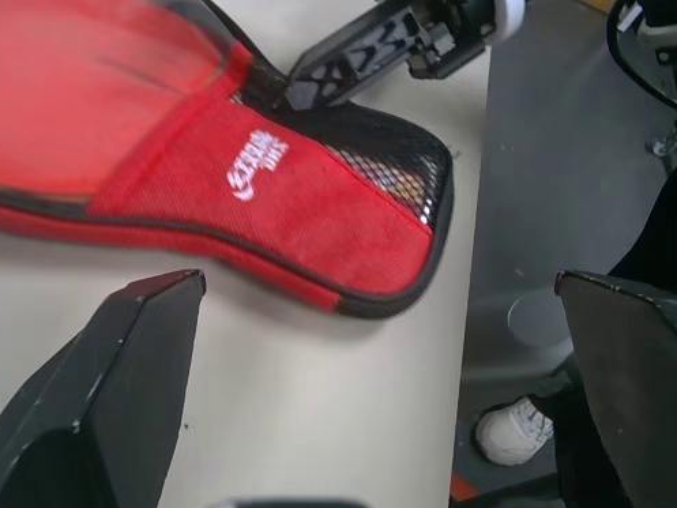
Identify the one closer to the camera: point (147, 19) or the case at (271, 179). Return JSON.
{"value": "case at (271, 179)"}

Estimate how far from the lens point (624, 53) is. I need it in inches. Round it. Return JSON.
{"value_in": 13}

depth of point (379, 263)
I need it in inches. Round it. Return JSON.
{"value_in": 8}

